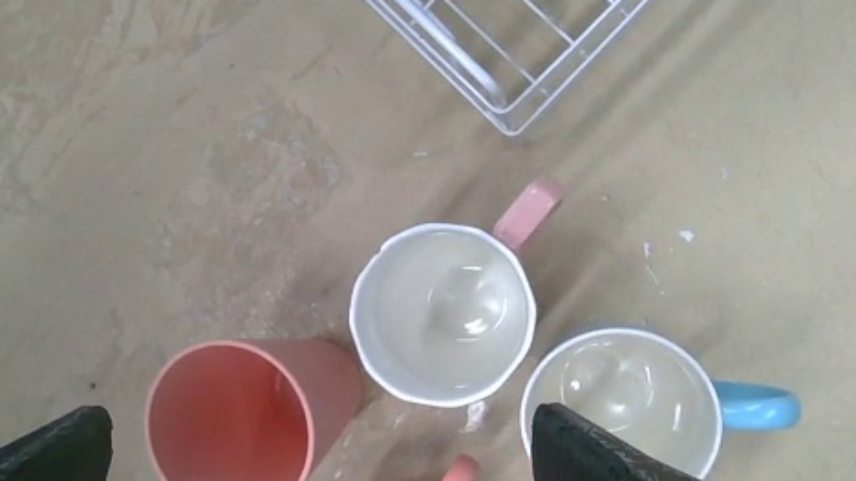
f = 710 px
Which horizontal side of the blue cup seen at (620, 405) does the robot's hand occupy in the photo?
left
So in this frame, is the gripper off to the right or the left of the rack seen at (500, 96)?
left
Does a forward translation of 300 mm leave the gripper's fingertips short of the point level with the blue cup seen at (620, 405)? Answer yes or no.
no
